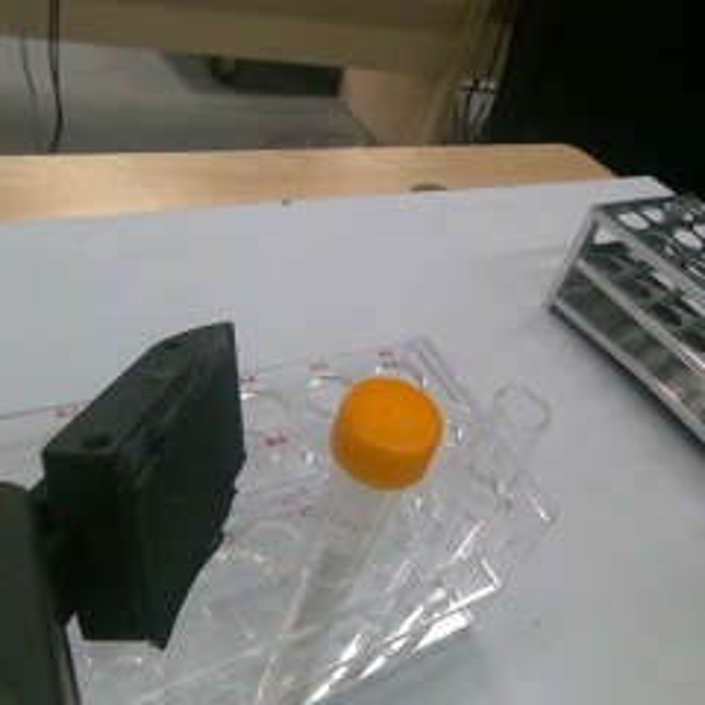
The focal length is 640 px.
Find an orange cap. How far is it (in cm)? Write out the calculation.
Pixel: (386, 424)
Edge pixels: (365, 484), (405, 383)
Size in the image = √((405 − 365)² + (484 − 383)²) = 109 px
Real size ≈ 2.2 cm
Depth = focal length × real size ÷ size in the image = 640 × 2.2 ÷ 109 = 12.9 cm
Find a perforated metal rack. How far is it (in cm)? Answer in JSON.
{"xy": [665, 298], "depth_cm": 35.6}
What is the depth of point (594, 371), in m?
0.363
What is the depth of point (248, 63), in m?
2.345
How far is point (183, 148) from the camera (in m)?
1.770
